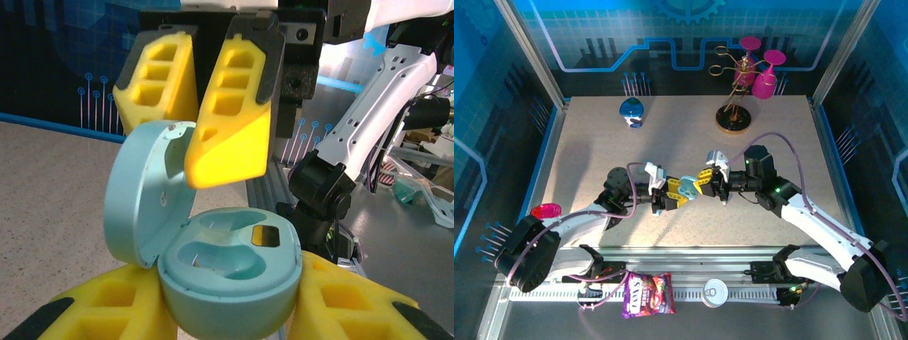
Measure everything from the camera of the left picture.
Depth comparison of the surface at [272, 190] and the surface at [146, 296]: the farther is the surface at [272, 190].
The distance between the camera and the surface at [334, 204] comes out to 38cm.
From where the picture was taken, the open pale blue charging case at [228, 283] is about 6cm away.
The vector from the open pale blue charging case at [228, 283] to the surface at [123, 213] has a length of 3cm.
